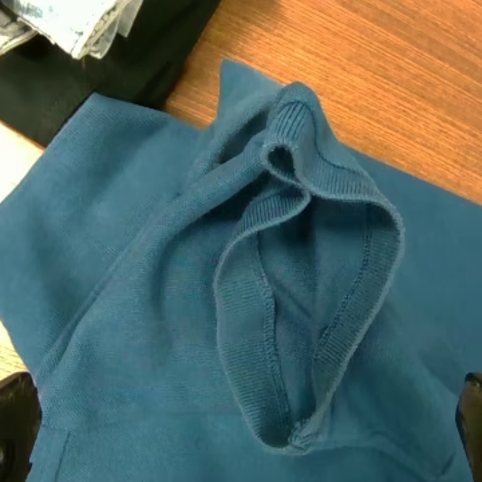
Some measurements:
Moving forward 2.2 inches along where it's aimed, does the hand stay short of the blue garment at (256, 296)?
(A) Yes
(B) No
A
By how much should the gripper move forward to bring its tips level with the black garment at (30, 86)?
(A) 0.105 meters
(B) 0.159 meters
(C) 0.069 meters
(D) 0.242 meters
B
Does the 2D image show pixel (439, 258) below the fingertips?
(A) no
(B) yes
A
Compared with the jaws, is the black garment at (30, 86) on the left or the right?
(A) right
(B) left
B
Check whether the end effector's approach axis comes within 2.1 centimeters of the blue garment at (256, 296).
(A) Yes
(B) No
B
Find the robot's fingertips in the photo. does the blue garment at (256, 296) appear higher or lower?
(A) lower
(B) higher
B
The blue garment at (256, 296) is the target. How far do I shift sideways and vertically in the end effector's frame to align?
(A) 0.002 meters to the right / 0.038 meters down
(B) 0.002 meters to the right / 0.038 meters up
A
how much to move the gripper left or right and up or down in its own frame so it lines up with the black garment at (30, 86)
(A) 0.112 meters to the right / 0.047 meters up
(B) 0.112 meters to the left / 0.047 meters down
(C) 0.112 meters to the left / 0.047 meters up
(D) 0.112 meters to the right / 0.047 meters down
C
